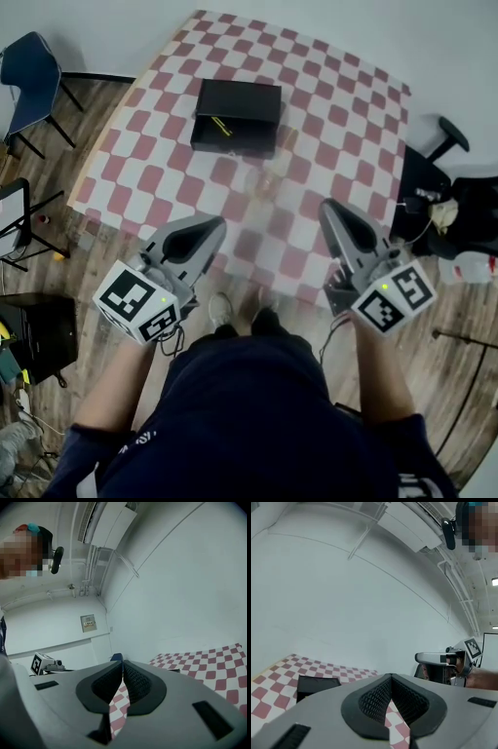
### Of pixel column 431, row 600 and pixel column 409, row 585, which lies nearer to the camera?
Pixel column 409, row 585.

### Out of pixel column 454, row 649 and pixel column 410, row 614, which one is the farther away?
Pixel column 410, row 614.

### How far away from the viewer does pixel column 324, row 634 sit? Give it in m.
Approx. 0.90 m.

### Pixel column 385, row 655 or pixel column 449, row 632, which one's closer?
Pixel column 385, row 655.

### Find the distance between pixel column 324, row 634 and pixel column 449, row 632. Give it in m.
Approx. 2.75 m.

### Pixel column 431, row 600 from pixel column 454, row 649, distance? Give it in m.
Approx. 1.81 m.

